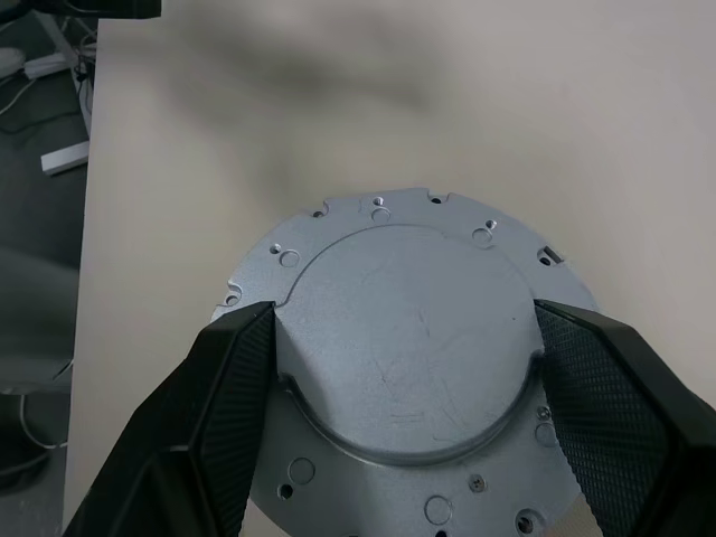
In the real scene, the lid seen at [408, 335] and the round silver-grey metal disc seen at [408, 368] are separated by 0.3 inches, point to point.
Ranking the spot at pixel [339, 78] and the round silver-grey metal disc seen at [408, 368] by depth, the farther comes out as the spot at pixel [339, 78].
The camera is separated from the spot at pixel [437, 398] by 3.4 inches.
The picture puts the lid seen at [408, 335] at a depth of 3.6 inches.
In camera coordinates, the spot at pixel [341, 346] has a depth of 3.6 inches.
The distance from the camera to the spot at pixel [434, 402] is 3.4 inches.
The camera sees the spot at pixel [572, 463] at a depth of 3.1 inches.
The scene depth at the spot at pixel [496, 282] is 3.9 inches.
